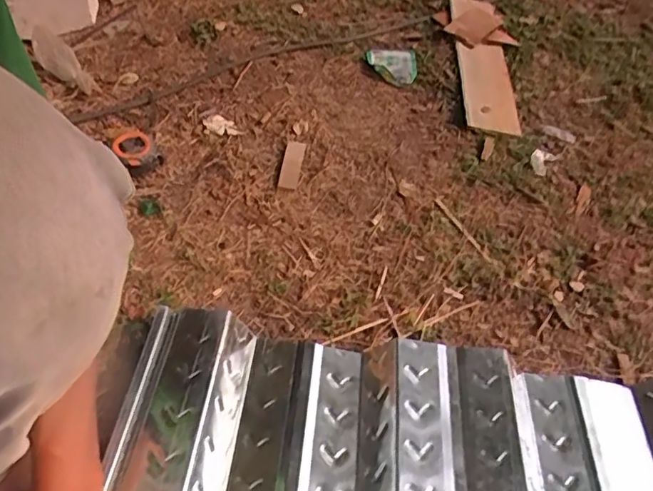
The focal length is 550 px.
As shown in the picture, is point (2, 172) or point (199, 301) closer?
point (2, 172)

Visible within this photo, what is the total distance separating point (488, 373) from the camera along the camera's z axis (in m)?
0.641

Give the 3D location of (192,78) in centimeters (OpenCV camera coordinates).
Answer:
(-23.9, -29.9, 98.6)

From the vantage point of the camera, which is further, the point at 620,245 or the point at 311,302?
the point at 620,245

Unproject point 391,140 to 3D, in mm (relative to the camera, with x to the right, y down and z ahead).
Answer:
(111, -180, 948)

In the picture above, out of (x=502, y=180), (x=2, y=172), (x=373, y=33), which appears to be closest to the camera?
(x=2, y=172)

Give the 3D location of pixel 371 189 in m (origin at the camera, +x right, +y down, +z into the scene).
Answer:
(0.070, -0.089, 0.871)

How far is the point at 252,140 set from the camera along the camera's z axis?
90.7 centimetres

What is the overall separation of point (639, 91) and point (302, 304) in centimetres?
83.7

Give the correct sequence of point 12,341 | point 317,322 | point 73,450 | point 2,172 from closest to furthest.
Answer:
point 2,172 → point 12,341 → point 73,450 → point 317,322

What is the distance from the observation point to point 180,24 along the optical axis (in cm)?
107.2

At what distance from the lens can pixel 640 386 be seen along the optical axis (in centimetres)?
68.4

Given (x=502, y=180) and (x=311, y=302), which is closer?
(x=311, y=302)

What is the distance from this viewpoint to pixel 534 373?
2.313 ft

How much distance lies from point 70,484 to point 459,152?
2.410 feet

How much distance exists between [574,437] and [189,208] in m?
0.589

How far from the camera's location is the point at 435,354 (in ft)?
2.110

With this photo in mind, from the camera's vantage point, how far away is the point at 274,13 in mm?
1112

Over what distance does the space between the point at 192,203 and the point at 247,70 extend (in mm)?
314

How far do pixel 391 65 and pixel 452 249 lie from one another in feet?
1.387

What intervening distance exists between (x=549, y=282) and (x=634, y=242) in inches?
7.67

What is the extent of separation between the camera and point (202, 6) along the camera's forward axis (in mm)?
1105

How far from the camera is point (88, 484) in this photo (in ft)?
1.498
